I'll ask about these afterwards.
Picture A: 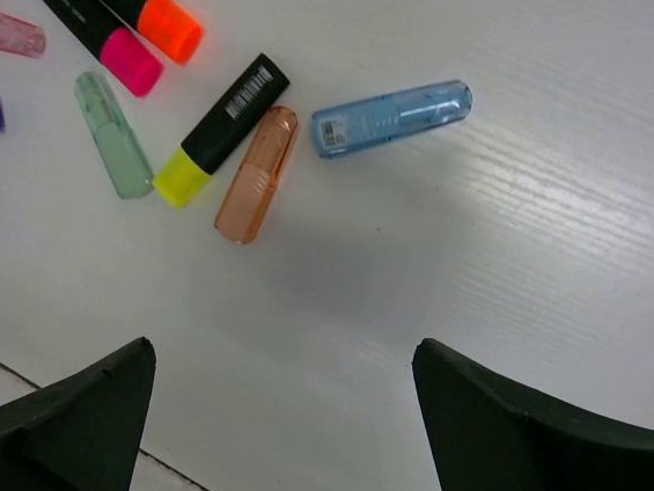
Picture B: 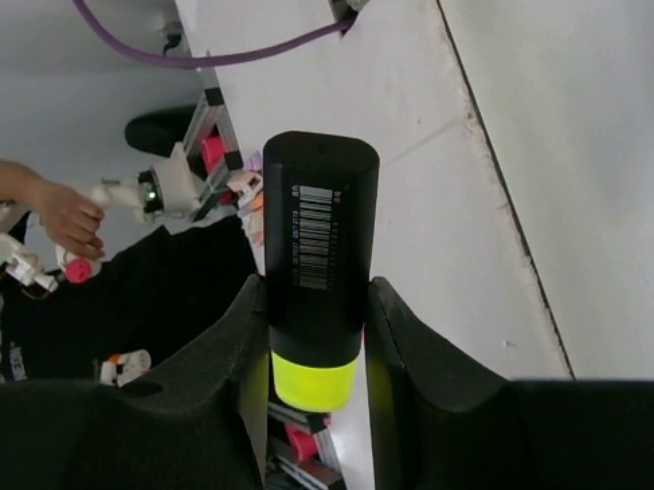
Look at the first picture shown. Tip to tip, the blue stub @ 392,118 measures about 85 mm.
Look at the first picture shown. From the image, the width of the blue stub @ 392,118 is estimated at 24 mm.
